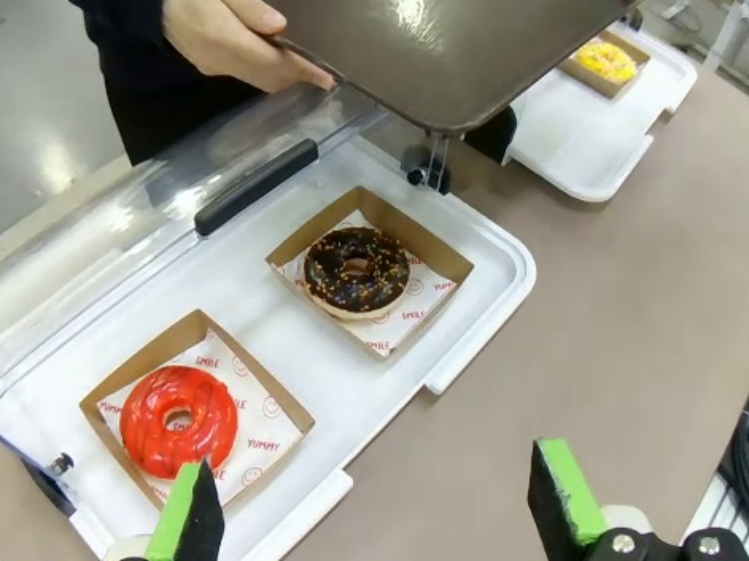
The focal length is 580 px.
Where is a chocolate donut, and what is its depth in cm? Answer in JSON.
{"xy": [355, 267], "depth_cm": 50.4}
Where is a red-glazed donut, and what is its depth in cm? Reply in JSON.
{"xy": [175, 390], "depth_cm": 42.1}
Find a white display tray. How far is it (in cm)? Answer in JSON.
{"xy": [581, 140], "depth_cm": 66.6}
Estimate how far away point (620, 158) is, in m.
0.647
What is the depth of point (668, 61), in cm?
80.0
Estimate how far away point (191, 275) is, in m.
0.519
